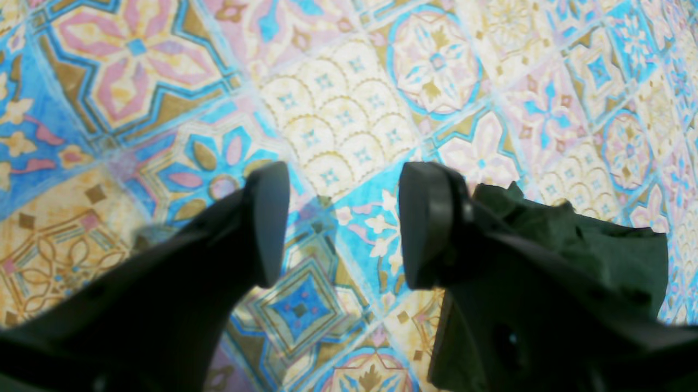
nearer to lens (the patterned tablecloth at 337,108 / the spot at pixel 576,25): the patterned tablecloth at 337,108
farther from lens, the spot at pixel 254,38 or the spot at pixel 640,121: the spot at pixel 640,121
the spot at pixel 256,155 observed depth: 18 cm
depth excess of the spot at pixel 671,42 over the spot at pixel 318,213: 15 cm
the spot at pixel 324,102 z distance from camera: 20 cm
